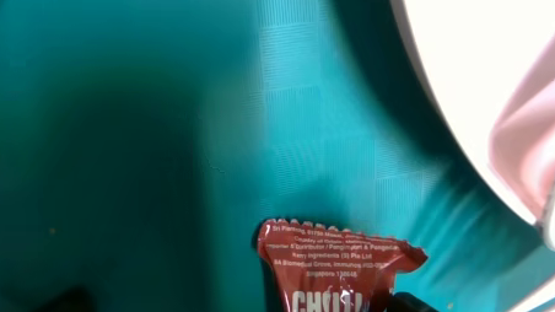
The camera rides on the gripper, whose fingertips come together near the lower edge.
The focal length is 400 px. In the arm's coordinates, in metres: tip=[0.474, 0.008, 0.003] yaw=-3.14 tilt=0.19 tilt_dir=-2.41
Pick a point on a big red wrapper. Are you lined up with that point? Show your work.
Big red wrapper: pixel (335, 267)
Going straight down, the gripper lands at: (234, 296)
Gap right in the image ≈ 0.020 m
Gap up in the image ≈ 0.015 m
Image right, in the arm's axes = (cos(yaw), sin(yaw)) = (cos(-3.14), sin(-3.14)) = (-1.000, -0.002)
Image up, in the arm's axes = (-sin(yaw), cos(yaw)) = (0.002, -1.000)
Move = gap right × image right + gap up × image up = 0.020 × (-1.000, -0.002) + 0.015 × (0.002, -1.000) = (-0.020, -0.015) m
Target = tip + move = (0.474, 0.008) + (-0.020, -0.015) = (0.454, -0.007) m
Distance to move = √((-0.020)² + (-0.015)²) = 0.025 m
Lined up (within 0.02 m)? 0.025 ≥ 0.02, so no
